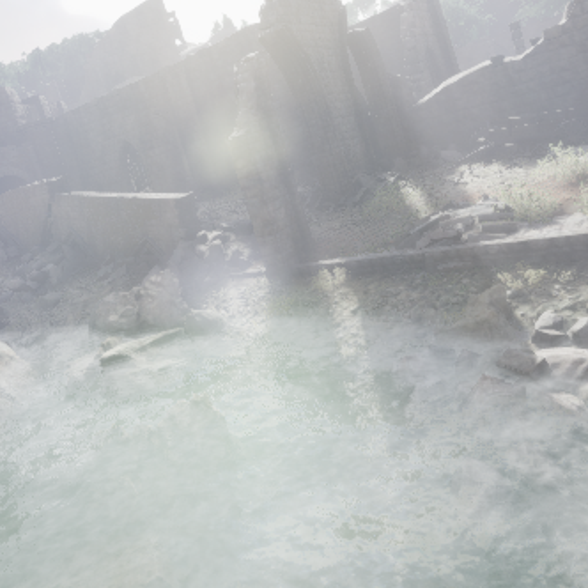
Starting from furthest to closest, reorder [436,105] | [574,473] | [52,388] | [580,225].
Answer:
1. [436,105]
2. [52,388]
3. [580,225]
4. [574,473]

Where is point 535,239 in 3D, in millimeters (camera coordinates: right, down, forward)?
(4462, -1106, 11161)

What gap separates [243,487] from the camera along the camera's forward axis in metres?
9.65

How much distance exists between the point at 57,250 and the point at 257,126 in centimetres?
1080

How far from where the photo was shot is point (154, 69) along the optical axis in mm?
61434

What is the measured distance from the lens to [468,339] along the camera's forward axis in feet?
33.2

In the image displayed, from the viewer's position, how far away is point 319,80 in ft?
55.0

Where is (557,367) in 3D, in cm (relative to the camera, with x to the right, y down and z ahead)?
(360, 93, 861)

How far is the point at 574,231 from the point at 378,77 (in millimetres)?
13005

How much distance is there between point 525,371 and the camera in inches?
338

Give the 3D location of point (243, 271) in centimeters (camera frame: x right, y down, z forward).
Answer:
(-144, -68, 1558)

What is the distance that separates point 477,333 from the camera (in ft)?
33.0

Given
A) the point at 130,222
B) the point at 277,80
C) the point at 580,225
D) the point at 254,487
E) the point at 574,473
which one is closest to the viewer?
the point at 574,473

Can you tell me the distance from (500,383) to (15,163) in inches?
1159

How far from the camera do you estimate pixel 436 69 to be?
28593 mm

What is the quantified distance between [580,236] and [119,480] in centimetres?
916

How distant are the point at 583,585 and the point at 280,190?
10252mm

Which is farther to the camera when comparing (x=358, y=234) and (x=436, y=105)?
(x=436, y=105)

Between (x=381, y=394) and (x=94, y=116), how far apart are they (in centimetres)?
2642

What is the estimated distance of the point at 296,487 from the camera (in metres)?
9.28

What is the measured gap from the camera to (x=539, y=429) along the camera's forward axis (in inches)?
323

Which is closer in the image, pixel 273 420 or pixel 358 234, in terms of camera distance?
pixel 273 420

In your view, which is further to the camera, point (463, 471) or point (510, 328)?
point (510, 328)
